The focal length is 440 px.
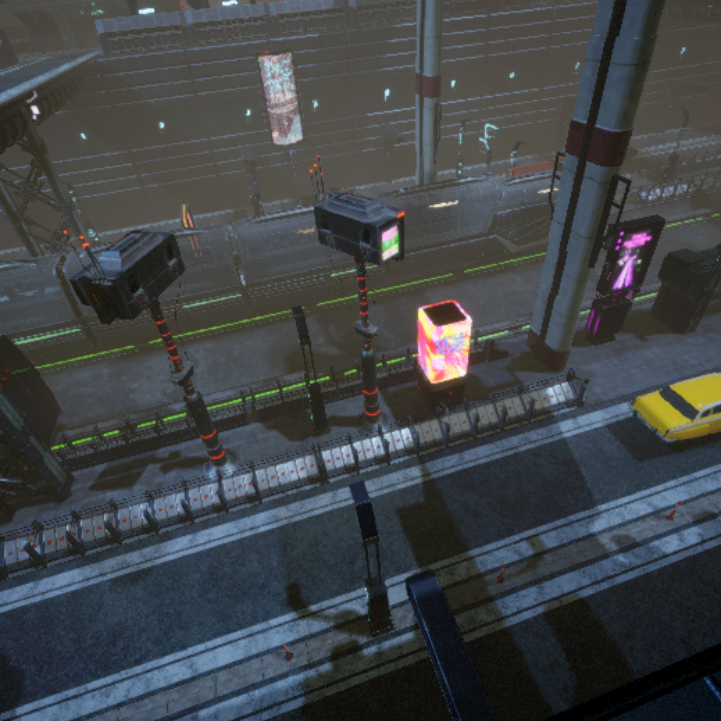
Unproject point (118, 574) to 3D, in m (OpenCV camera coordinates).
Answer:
(-7.85, 6.89, 14.78)

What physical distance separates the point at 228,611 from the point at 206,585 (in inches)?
46.2

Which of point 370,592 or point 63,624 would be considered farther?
point 63,624

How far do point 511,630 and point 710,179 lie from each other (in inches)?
1482

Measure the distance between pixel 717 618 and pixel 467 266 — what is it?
2091cm

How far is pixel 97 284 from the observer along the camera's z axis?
1071 cm

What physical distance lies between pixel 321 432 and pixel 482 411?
6561mm

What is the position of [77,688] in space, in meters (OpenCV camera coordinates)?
(-7.70, 8.84, 12.54)

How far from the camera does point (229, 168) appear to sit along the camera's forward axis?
36.0 meters

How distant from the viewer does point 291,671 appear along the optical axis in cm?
1251

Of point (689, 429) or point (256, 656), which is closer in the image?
point (256, 656)

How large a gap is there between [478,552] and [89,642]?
11.9m

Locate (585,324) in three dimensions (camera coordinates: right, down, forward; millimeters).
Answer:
(11188, -1868, 22182)

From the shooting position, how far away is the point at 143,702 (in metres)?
12.2

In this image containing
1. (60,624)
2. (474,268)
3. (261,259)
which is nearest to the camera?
(60,624)

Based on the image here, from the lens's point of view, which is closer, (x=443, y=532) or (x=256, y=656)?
(x=256, y=656)

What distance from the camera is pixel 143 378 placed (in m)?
23.6

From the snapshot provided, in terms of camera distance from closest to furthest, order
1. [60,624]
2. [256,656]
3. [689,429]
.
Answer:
[256,656] < [60,624] < [689,429]

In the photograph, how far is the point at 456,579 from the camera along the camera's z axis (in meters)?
14.0

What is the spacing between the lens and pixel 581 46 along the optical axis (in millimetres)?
38036

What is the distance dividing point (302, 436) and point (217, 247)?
19.9 m

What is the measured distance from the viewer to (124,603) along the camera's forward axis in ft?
46.2

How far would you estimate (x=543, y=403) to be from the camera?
18.4m
